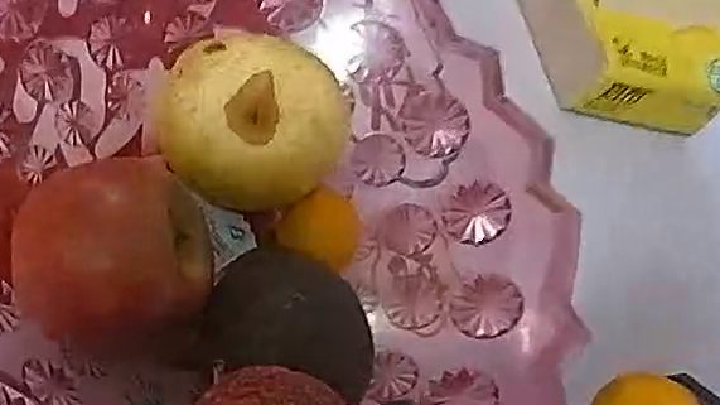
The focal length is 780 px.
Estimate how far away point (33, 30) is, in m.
0.281
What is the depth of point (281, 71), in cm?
27.8
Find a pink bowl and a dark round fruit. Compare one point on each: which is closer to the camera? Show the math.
Pink bowl: at (14, 54), depth ≈ 27.5 cm
Dark round fruit: at (288, 311), depth ≈ 23.5 cm
Compare the depths: 23.5 < 27.5
Closer to the camera: dark round fruit
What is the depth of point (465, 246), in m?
0.309
